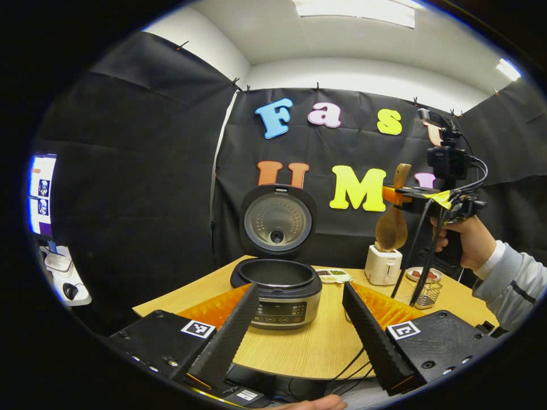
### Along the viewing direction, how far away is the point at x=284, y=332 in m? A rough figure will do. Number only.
0.33

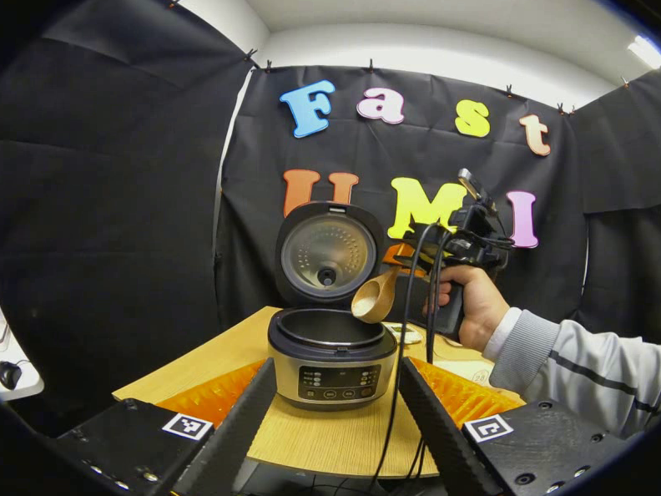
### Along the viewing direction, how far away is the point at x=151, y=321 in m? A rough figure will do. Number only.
0.78

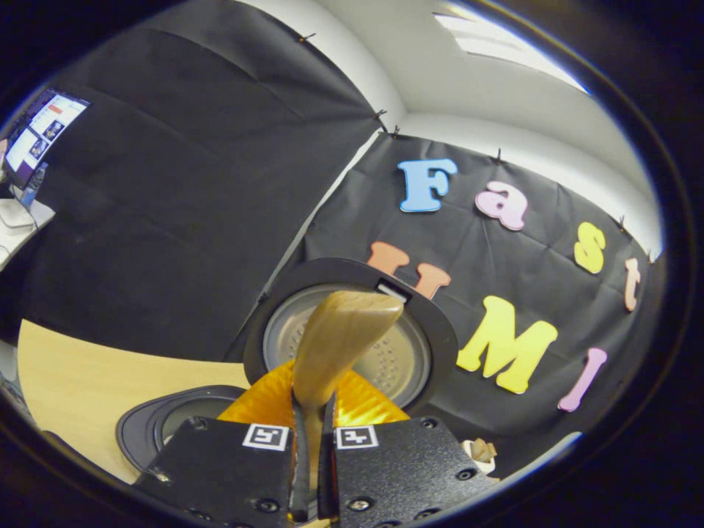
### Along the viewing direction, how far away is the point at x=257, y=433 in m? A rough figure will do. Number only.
0.06

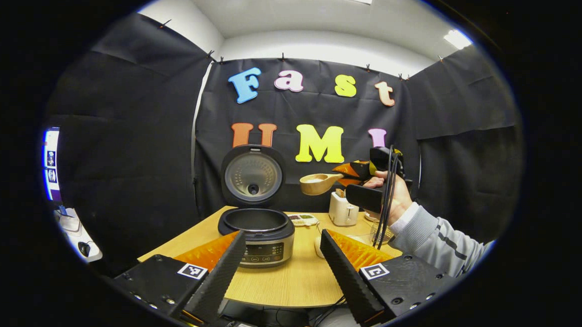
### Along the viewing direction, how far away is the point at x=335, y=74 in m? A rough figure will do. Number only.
1.06

